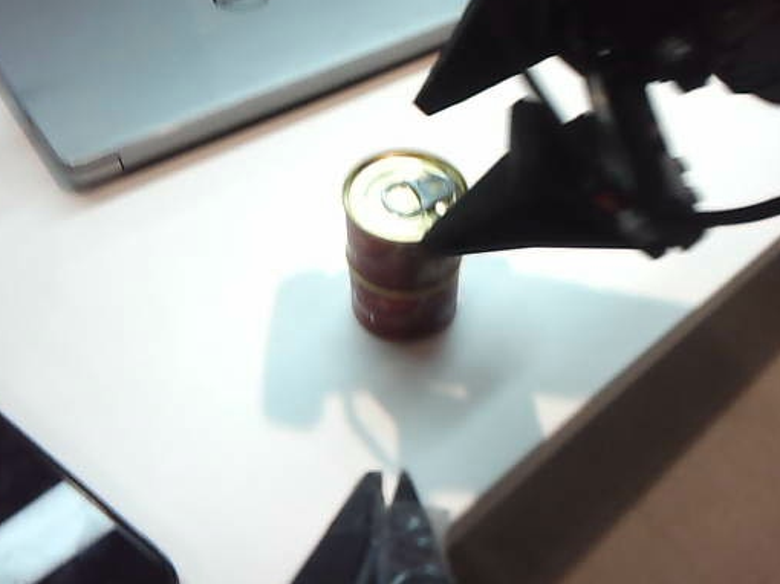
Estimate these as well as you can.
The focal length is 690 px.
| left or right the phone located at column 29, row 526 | left |
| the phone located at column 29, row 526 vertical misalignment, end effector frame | down: 13.9 centimetres |
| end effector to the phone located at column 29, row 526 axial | 10.1 centimetres |
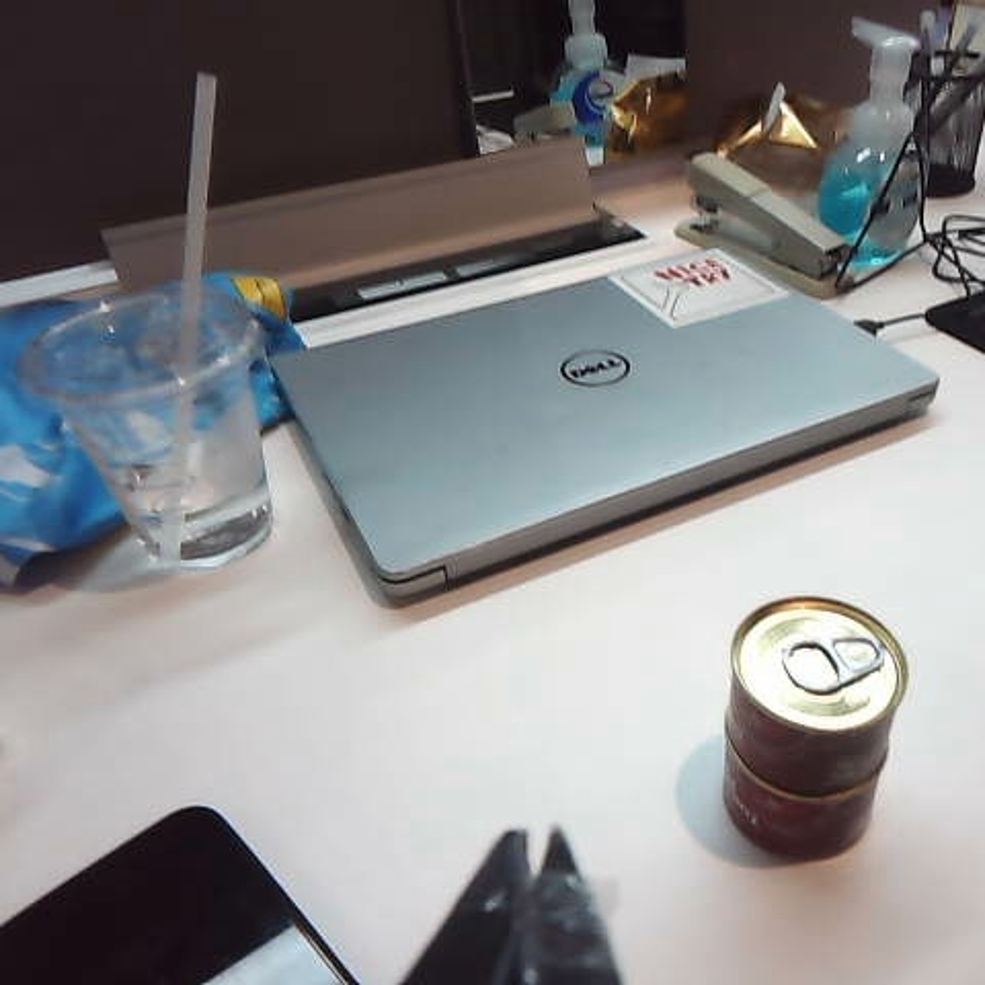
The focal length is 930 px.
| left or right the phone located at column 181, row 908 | left |
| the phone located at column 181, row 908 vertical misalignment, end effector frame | down: 17.8 centimetres |
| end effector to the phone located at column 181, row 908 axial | 12.9 centimetres |
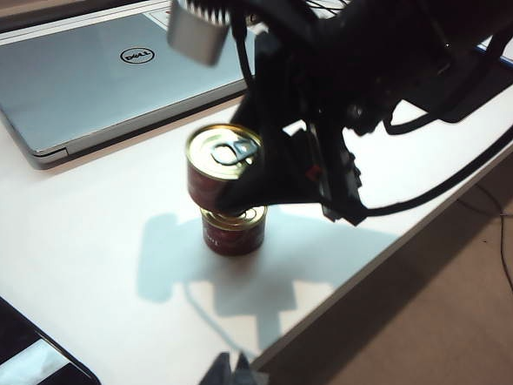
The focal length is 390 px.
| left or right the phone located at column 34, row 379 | left |
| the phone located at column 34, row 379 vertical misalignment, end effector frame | down: 12.5 centimetres |
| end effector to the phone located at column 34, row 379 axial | 9.3 centimetres |
